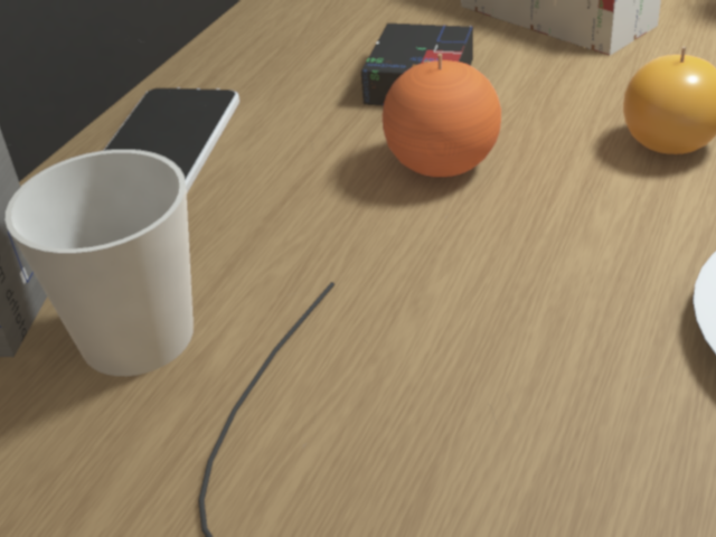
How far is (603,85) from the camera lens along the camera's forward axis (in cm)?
72.9

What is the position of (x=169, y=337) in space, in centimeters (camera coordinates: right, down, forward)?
(-10.1, 3.7, 51.7)

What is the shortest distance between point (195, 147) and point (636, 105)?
11.96 inches

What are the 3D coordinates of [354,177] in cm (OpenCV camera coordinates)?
(-0.3, -6.2, 65.8)

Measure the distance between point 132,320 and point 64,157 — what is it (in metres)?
0.26

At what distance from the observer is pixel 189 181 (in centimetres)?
65.9

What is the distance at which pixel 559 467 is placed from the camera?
1.488 ft

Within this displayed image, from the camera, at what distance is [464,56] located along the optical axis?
73.6cm

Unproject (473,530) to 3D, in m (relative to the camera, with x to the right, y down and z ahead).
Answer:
(0.052, 0.117, 0.429)

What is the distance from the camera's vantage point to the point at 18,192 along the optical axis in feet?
1.63

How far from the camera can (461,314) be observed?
1.775 ft

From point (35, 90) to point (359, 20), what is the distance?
0.30 m

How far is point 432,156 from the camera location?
2.009ft

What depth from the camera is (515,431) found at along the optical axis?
0.47 meters

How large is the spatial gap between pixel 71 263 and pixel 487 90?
0.957ft

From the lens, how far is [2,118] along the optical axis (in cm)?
65.7
